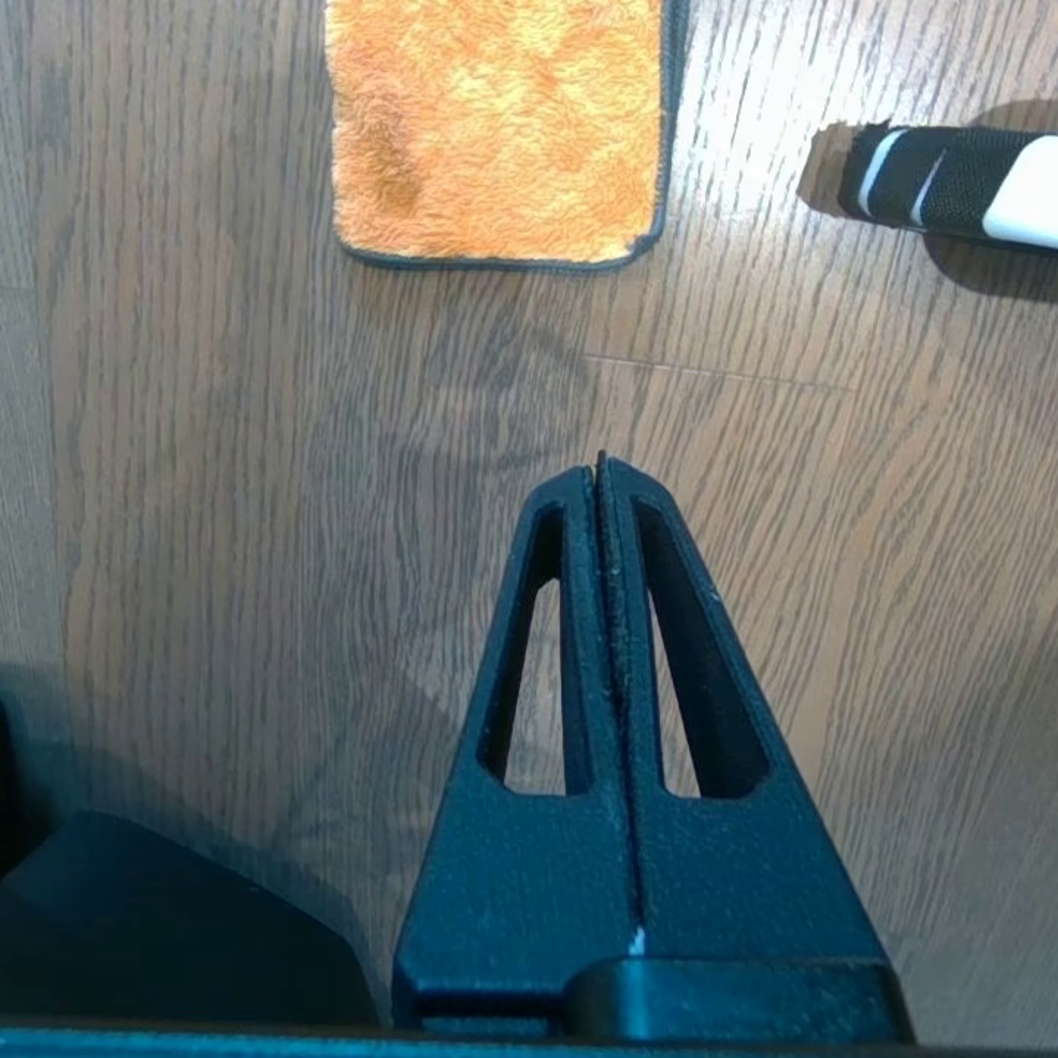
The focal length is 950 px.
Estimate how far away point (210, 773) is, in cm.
52.4
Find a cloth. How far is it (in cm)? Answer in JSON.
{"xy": [497, 124], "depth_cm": 38.9}
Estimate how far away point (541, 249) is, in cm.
40.5
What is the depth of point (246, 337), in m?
0.433
